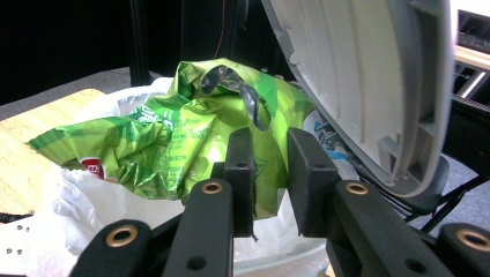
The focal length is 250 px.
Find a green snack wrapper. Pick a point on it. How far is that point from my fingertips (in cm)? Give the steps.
Where the fingertips would meet: pixel (264, 152), depth ≈ 11.2 cm
Green snack wrapper: pixel (151, 150), depth ≈ 10.5 cm
Ahead = object depth - fingertip depth = 10.5 - 11.2 = -0.7 cm
Right of the fingertips ≈ -4.7 cm
Down from the fingertips ≈ -0.1 cm
Straight-line distance = √(ahead² + right² + down²) = √((-0.7)² + (-4.7)² + (-0.1)²) = 4.8 cm
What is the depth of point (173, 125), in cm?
10.9
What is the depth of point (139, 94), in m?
0.229
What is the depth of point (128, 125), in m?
0.098
